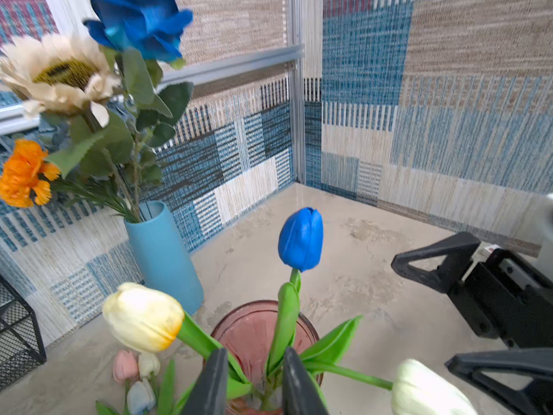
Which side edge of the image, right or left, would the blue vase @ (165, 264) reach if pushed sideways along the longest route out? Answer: Right
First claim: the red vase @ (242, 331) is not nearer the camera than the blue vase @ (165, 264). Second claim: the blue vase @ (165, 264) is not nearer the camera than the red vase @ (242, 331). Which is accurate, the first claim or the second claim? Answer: The second claim
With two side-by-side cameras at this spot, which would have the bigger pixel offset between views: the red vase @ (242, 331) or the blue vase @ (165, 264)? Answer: The red vase
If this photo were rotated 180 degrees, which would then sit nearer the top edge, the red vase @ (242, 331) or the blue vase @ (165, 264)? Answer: The red vase
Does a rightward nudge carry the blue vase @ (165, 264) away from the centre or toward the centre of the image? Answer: Toward the centre
